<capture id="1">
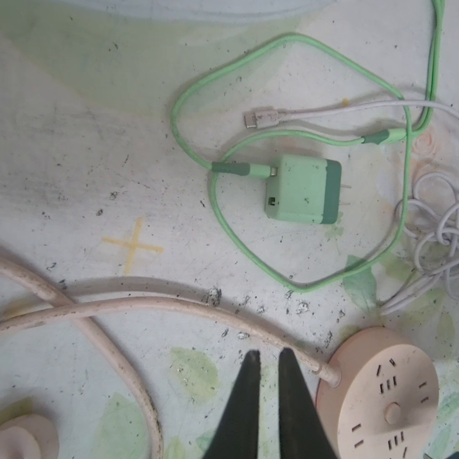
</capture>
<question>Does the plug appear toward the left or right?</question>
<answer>right</answer>
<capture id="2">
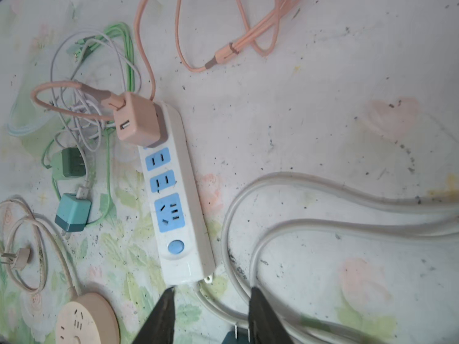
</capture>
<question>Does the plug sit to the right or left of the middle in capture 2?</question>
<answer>left</answer>
